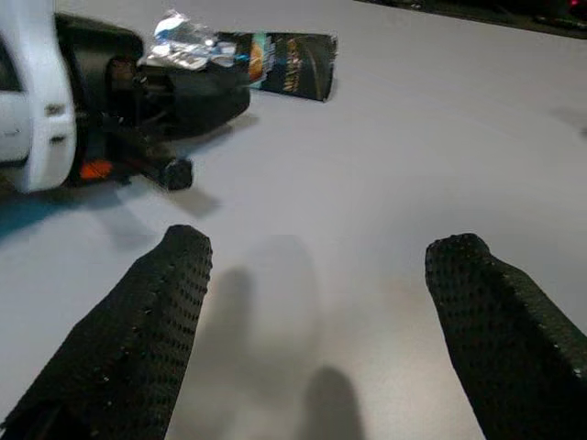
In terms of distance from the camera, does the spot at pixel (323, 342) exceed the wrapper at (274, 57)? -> No.
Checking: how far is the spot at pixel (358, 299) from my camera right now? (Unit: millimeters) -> 143 millimeters.
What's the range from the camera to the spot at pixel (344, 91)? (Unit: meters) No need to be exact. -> 0.28 meters.
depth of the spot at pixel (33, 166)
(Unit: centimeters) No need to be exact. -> 13 centimeters.
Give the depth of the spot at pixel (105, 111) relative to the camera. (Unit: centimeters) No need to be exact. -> 15 centimeters.
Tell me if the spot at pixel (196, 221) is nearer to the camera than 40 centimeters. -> Yes.
